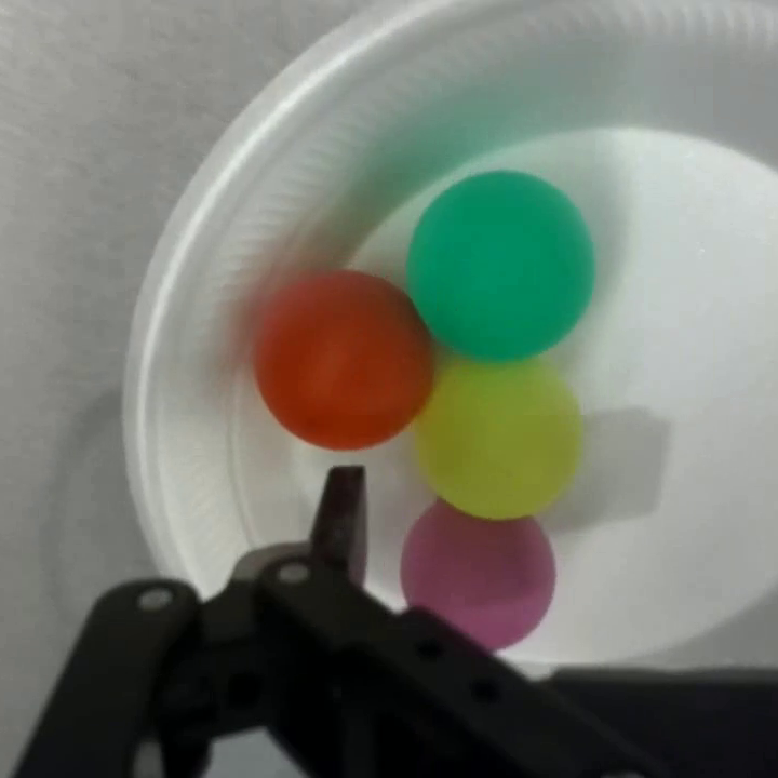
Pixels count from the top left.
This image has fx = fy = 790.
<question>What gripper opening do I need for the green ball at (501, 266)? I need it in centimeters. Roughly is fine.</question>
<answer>I'd estimate 4 cm.</answer>
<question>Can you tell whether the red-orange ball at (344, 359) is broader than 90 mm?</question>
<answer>No.</answer>
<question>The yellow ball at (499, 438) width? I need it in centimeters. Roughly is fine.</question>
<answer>Approximately 4 cm.</answer>
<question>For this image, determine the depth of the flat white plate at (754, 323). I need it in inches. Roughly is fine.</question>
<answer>About 8 in.</answer>
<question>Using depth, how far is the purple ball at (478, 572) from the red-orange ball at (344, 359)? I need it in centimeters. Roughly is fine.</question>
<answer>About 6 cm apart.</answer>
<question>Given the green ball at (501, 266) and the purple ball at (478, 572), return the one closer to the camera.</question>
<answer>Should be the green ball.</answer>
